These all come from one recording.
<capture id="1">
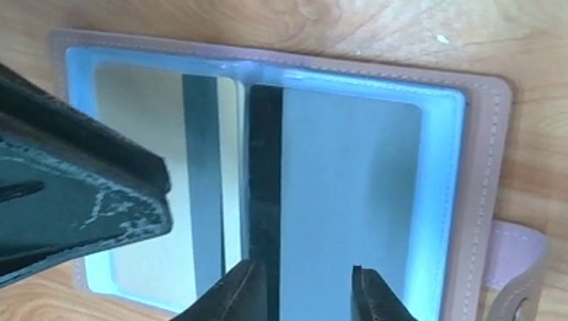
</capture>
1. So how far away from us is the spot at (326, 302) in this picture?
about 20.2 centimeters
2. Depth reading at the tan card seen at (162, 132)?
about 21.3 centimeters
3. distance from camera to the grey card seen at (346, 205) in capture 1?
about 19.0 centimeters
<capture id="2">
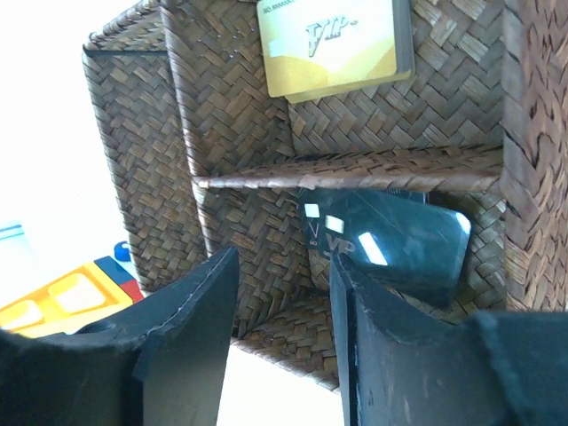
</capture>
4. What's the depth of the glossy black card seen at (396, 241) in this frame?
about 20.5 centimeters
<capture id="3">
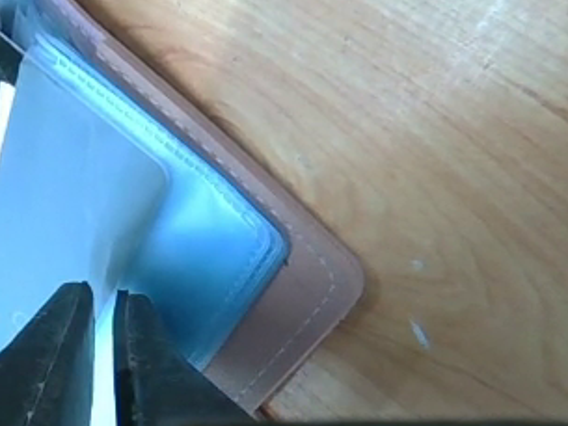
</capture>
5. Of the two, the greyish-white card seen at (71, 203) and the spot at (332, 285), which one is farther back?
the greyish-white card seen at (71, 203)
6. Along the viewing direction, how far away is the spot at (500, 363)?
about 11.3 centimeters
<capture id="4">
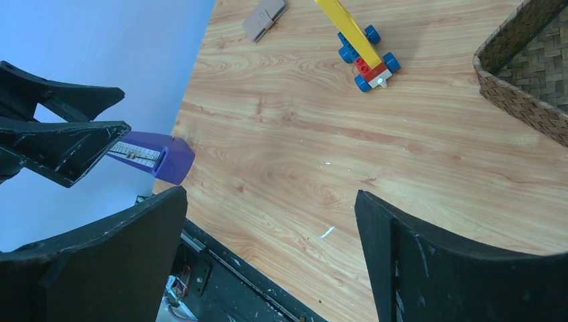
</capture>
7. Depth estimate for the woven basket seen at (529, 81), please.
about 31.0 centimeters
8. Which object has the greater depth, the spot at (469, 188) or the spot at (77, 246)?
the spot at (469, 188)
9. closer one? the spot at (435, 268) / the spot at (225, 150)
the spot at (435, 268)
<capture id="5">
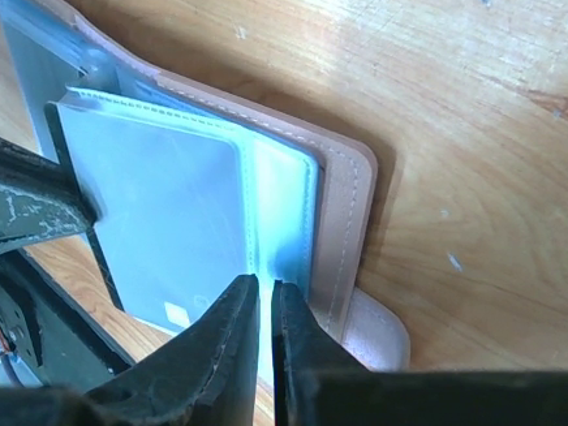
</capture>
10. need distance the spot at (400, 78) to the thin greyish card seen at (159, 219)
about 8.1 centimeters
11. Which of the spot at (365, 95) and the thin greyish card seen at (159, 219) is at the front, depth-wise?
the spot at (365, 95)
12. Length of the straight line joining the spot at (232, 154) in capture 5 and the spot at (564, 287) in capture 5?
about 7.5 centimeters
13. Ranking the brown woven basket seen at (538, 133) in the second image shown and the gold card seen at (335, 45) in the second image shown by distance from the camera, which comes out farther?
the gold card
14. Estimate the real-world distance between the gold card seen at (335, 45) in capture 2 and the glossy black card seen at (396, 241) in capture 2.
about 10.6 centimeters
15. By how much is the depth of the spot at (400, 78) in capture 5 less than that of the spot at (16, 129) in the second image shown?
51.1 centimeters
